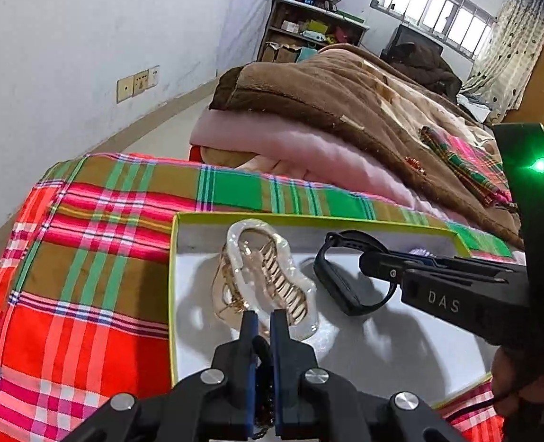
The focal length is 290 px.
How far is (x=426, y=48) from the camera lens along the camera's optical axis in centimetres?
176.7

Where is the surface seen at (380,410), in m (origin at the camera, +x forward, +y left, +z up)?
(0.065, -0.031, -0.052)

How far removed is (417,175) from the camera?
1.482 ft

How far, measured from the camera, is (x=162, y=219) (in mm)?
215

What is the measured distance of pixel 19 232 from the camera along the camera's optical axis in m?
0.16

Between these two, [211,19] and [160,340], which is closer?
[160,340]

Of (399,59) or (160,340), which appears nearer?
(160,340)

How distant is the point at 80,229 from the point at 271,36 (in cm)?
232.7

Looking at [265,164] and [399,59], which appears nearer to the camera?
[265,164]

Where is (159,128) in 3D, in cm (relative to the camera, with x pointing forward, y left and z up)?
(123.6, 51.6, 43.6)

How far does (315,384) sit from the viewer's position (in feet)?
0.24

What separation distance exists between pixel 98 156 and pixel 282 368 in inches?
10.21

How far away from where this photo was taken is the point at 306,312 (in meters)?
0.15

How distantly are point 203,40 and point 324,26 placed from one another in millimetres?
1134

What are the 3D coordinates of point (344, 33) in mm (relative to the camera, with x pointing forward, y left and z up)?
(1868, -569, 1454)

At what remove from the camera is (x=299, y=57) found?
6.349ft

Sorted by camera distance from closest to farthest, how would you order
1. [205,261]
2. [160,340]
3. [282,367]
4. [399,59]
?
[282,367]
[160,340]
[205,261]
[399,59]

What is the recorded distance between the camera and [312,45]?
1946 mm

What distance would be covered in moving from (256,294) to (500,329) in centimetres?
12.8

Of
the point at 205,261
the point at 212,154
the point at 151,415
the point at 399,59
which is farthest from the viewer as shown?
the point at 399,59

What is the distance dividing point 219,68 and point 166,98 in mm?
533

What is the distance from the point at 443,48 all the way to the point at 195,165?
2.62 metres

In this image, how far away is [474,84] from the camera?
1.87 meters
